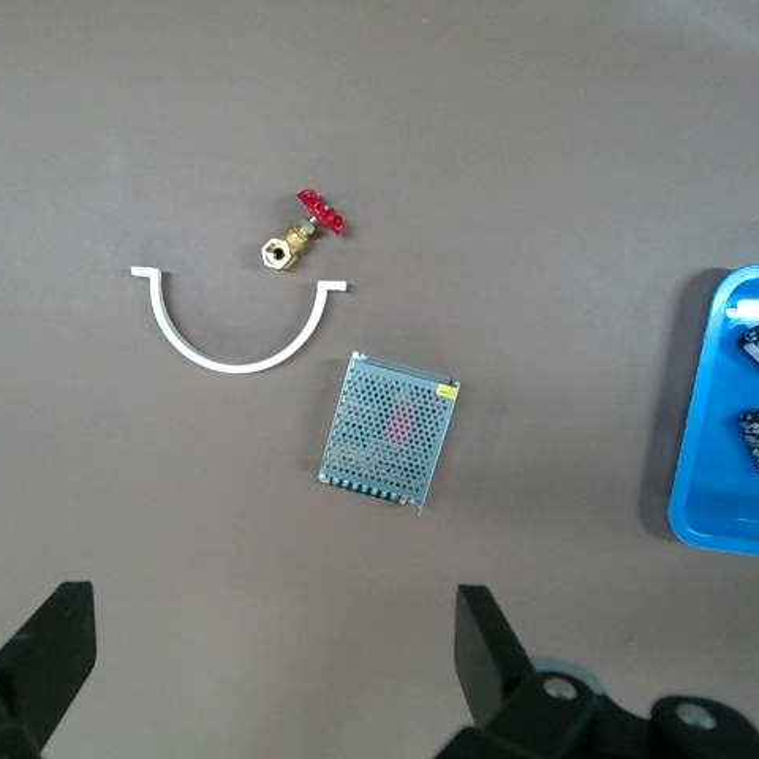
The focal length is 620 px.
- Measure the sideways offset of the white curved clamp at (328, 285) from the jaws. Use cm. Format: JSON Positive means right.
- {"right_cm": 2.3}
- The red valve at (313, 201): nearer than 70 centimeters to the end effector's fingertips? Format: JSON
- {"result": true}
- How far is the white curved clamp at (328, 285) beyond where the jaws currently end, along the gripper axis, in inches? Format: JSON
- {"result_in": 16.0}
